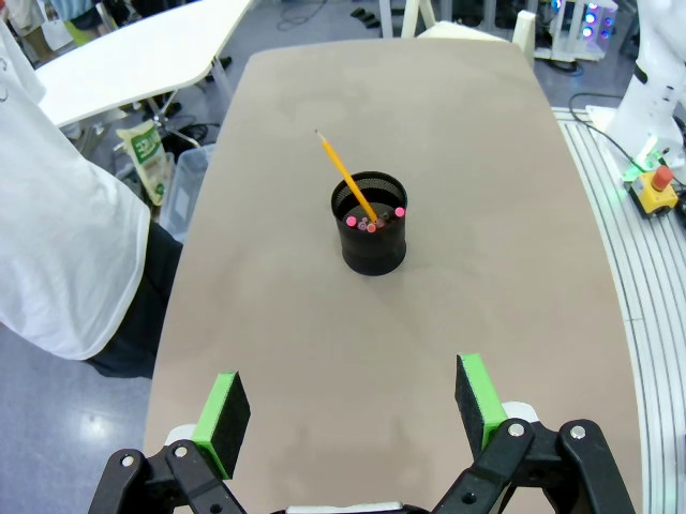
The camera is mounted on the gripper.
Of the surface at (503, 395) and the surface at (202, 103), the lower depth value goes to the surface at (503, 395).
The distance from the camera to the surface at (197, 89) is 245 cm.
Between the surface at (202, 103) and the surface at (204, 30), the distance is 160 cm.
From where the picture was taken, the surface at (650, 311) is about 53 cm away.
